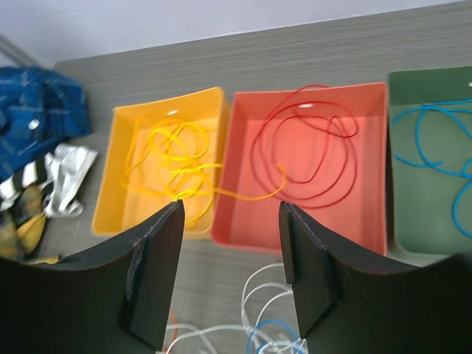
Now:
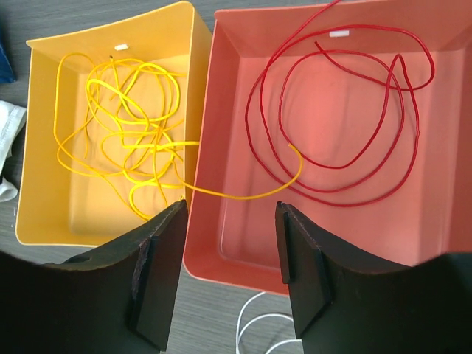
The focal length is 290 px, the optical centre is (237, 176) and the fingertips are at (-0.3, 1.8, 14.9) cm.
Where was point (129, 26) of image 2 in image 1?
[179, 100]
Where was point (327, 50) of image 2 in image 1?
[299, 115]
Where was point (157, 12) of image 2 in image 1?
[199, 93]
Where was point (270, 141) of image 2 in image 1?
[265, 168]
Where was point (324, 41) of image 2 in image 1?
[297, 110]
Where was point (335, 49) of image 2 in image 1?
[304, 115]
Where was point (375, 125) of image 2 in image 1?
[330, 158]
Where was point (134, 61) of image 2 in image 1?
[179, 121]
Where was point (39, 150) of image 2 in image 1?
[112, 175]
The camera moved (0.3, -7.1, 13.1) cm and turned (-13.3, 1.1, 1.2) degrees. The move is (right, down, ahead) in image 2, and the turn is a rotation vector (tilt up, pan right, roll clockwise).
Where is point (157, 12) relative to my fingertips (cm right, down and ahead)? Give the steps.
Same point in image 1: (199, 93)
Lens distortion: small, but the point shifts too little to triangulate reliably
Estimated depth ≈ 23.2 cm
Right of the camera ≈ -6.5 cm
Down from the camera ≈ -13.3 cm
Offset = (right, down, depth) - fingertips = (-6.5, -13.3, 23.2) - (-0.3, 1.8, 14.9) = (-6.2, -15.1, 8.3) cm
Between the fingers? no
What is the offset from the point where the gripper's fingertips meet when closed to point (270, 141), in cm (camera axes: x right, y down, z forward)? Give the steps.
Same point in image 1: (265, 168)
Lens distortion: small
Without the rotation = (265, 168) rotated by (13.3, -1.1, -1.2) degrees = (259, 98)
Shift in y = 98 - 141 = -43 px
Pixels from centre = 98 - 176 = -78 px
Depth = (focal length × move down - pixels from centre × move ahead) / shift = (290 × (-7.1) - (-78) × 13.1) / (-43) = (-2059 - (-1021.8)) / (-43) = -1037.2 / (-43) = 24.1 cm
Right of the camera = (x - centre x) × depth / focal length = (270 - 237) × 24.1 / 290 = 2.7 cm
Down from the camera = (y - centre y) × depth / focal length = (141 - 176) × 24.1 / 290 = -2.9 cm
Offset = (right, down, depth) - fingertips = (2.7, -2.9, 24.1) - (-0.3, 1.8, 14.9) = (3.0, -4.7, 9.2) cm
Between the fingers? no
